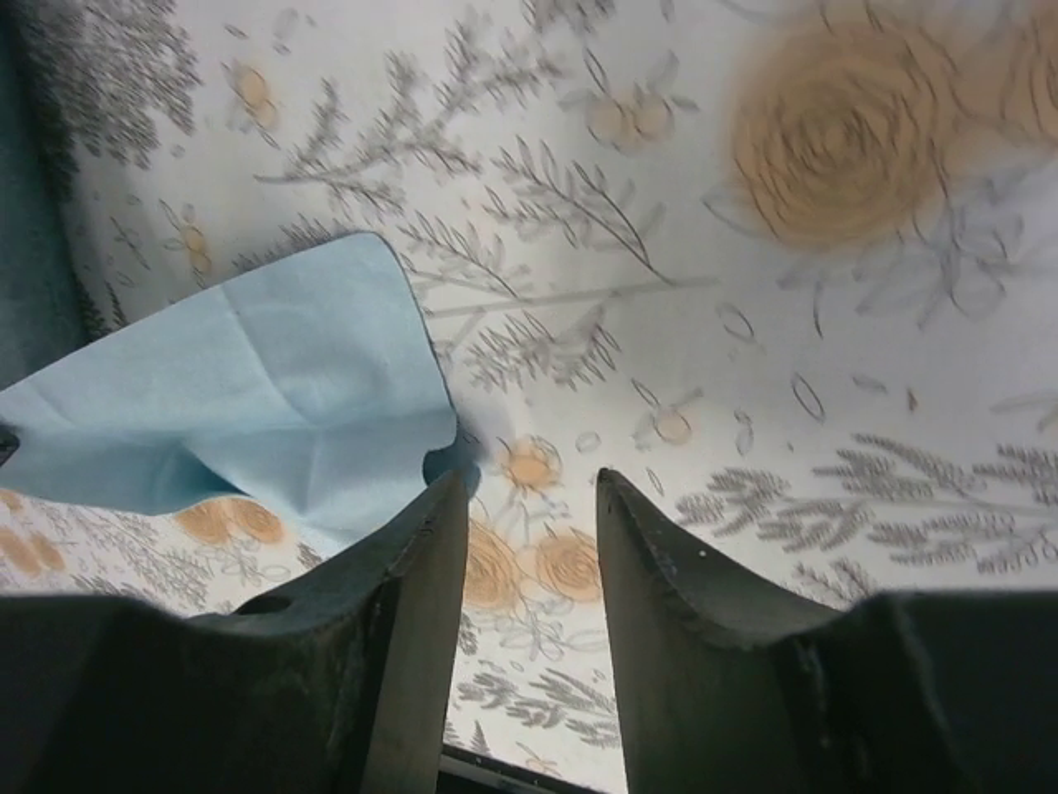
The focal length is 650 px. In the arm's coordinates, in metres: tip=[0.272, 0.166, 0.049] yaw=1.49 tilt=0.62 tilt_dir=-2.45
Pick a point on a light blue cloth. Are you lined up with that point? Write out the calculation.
Light blue cloth: at (288, 389)
Going straight down, the gripper lands at: (592, 418)
Offset right in the image ≈ -0.091 m
Offset up in the image ≈ 0.002 m
Image right, in the arm's axes = (cos(yaw), sin(yaw)) = (cos(1.49), sin(1.49)) = (0.081, 0.997)
Image up, in the arm's axes = (-sin(yaw), cos(yaw)) = (-0.997, 0.081)
Move = offset right × image right + offset up × image up = -0.091 × (0.081, 0.997) + 0.002 × (-0.997, 0.081) = (-0.009, -0.091) m
New position = tip + move = (0.272, 0.166) + (-0.009, -0.091) = (0.263, 0.075) m
Distance to move = √((-0.009)² + (-0.091)²) = 0.091 m
Lined up (within 0.02 m)? 0.091 ≥ 0.02, so no
